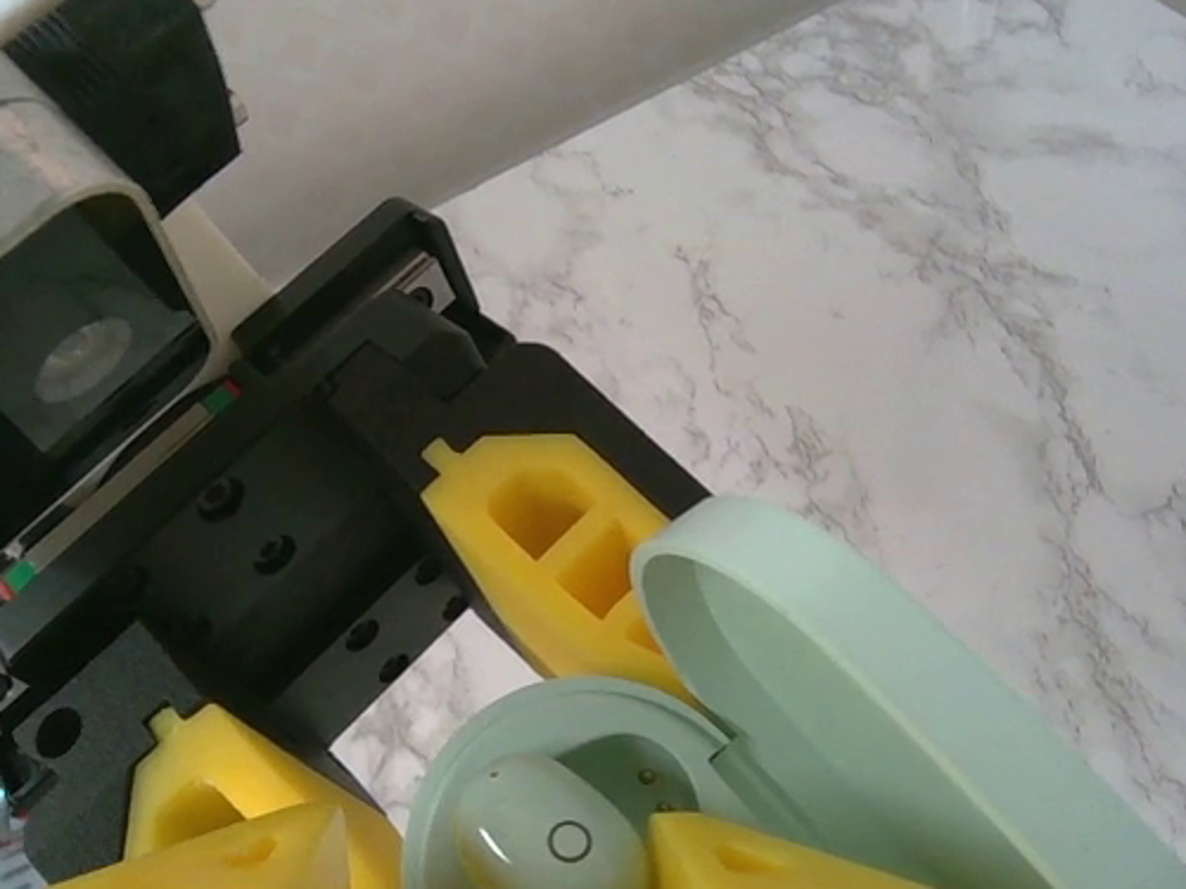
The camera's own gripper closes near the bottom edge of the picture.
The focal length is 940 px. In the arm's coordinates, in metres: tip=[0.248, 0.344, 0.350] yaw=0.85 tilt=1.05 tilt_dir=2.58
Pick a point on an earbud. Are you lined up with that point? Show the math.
Earbud: pixel (553, 852)
Going straight down, the gripper lands at: (497, 848)
Error right in the image ~ 0.007 m
Error up in the image ~ -0.002 m
Image right, in the arm's axes = (cos(yaw), sin(yaw)) = (cos(0.85), sin(0.85)) = (0.660, 0.751)
Image up, in the arm's axes = (-sin(yaw), cos(yaw)) = (-0.751, 0.660)
Move = error right * image right + error up * image up = 0.007 * (0.660, 0.751) + (-0.002) * (-0.751, 0.660) = (0.006, 0.004) m
New position = tip + move = (0.248, 0.344) + (0.006, 0.004) = (0.254, 0.348) m
Distance to move = sqrt(0.006**2 + 0.004**2) = 0.007 m
Lined up (within 0.02 m)? 0.007 < 0.02, so yes
